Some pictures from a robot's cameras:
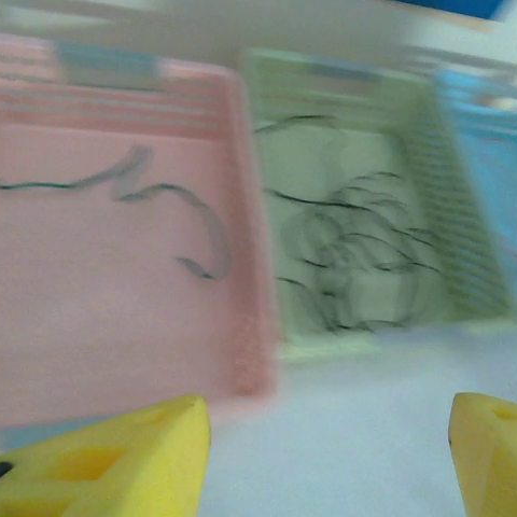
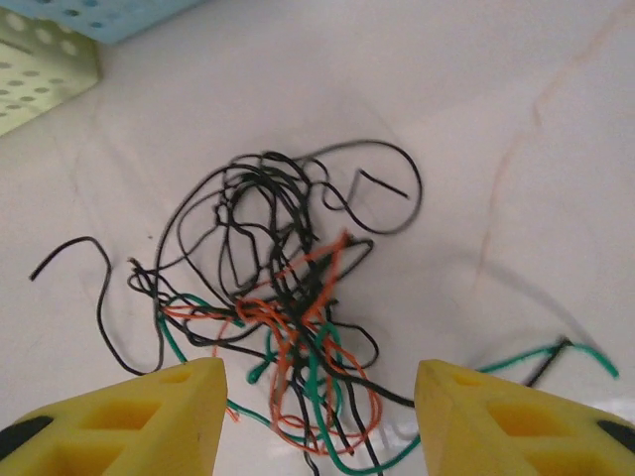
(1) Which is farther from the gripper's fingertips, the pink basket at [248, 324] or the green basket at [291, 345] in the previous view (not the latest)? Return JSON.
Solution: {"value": "pink basket"}
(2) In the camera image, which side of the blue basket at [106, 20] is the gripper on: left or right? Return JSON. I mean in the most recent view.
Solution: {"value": "right"}
